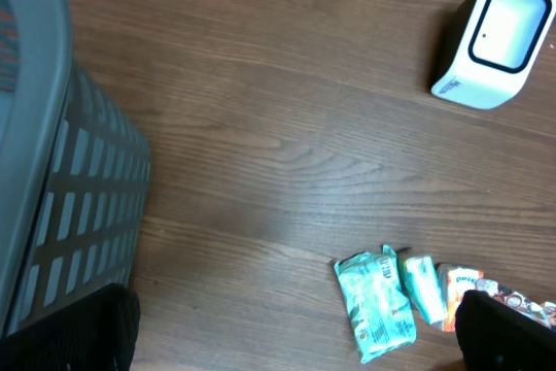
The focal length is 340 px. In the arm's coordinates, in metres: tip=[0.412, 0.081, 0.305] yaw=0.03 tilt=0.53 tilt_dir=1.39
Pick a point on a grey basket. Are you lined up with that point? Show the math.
Grey basket: pixel (69, 163)
Spot straight below the gripper: (262, 229)
Offset right in the image ≈ -0.106 m
Offset up in the image ≈ 0.049 m
Image right, in the arm's axes = (cos(yaw), sin(yaw)) = (cos(0.03), sin(0.03)) = (1.000, 0.030)
Image up, in the arm's axes = (-sin(yaw), cos(yaw)) = (-0.030, 1.000)
Move = offset right × image right + offset up × image up = -0.106 × (1.000, 0.030) + 0.049 × (-0.030, 1.000) = (-0.107, 0.046) m
New position = tip + move = (0.412, 0.081) + (-0.107, 0.046) = (0.305, 0.127) m
Distance to move = √((-0.107)² + 0.046²) = 0.116 m
Lined up (within 0.02 m)? 0.116 ≥ 0.02, so no
